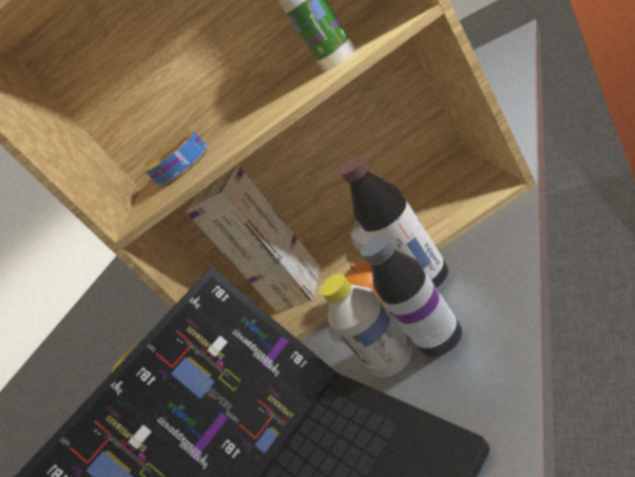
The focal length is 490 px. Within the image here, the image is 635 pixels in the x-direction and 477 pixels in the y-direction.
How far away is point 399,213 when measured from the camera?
21.58 inches

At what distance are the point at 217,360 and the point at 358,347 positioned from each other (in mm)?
159

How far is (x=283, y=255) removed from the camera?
0.691m

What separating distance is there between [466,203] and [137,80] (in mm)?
484

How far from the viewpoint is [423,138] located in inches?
30.58

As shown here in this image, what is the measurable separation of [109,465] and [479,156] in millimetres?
629

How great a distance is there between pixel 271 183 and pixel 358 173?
0.262m

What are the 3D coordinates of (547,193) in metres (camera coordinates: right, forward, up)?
(0.951, 2.025, 0.185)

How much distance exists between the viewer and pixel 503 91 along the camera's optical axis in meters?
0.883

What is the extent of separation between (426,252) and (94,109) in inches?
19.41

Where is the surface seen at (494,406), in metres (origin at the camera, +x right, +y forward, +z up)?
(0.157, 0.437, -0.149)

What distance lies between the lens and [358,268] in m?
0.598

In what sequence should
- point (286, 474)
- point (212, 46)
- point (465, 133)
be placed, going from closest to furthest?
1. point (286, 474)
2. point (212, 46)
3. point (465, 133)

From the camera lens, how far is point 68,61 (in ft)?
2.127

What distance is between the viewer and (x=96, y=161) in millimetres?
659

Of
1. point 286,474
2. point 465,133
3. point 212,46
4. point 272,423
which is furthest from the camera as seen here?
point 465,133

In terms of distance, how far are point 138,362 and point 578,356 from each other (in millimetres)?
1321

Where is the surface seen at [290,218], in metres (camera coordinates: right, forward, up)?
(-0.044, 0.798, 0.032)

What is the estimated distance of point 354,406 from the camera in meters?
0.512

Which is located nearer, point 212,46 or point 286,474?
point 286,474

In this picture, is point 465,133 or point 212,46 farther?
point 465,133

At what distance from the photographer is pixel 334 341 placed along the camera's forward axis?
0.633 metres

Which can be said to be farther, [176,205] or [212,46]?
[212,46]
